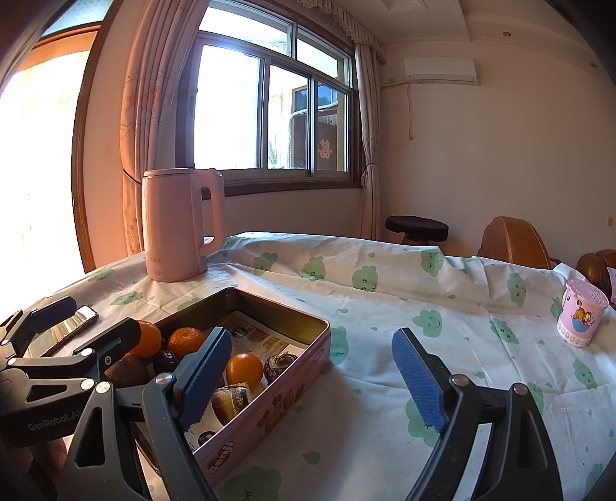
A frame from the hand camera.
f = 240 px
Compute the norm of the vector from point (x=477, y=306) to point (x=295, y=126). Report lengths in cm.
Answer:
About 180.0 cm apart.
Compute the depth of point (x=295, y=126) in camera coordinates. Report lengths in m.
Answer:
Approximately 1.630 m.
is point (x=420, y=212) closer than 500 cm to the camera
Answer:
yes
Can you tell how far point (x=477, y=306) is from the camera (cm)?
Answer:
Roughly 31.2 cm from the viewpoint.
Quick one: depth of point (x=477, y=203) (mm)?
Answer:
It's about 1837 mm away.
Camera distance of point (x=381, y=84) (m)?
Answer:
It's roughly 1.999 m from the lens.
